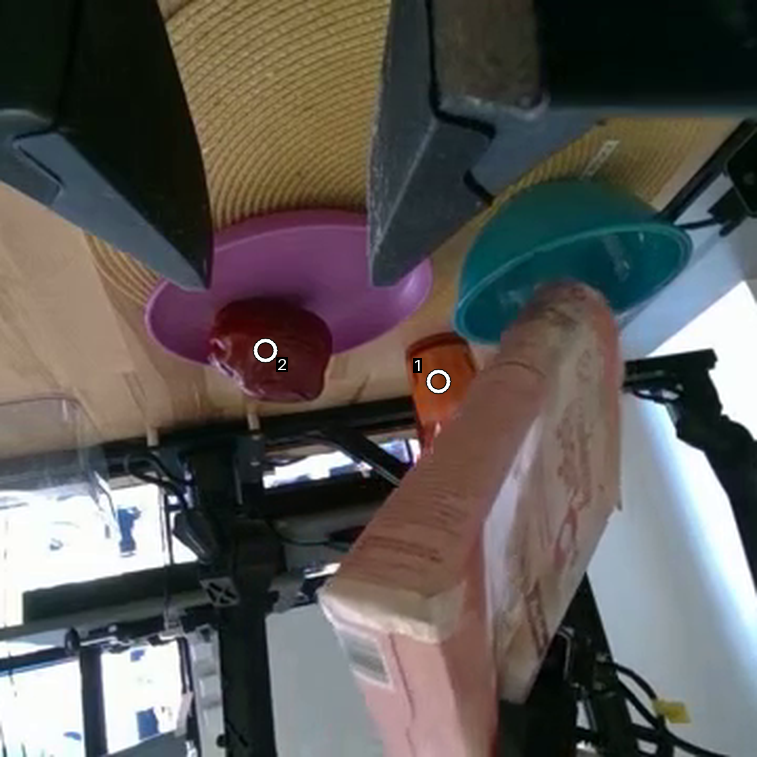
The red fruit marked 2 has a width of 0.083 m.
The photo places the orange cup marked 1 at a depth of 0.634 m.
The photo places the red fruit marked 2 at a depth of 0.460 m.
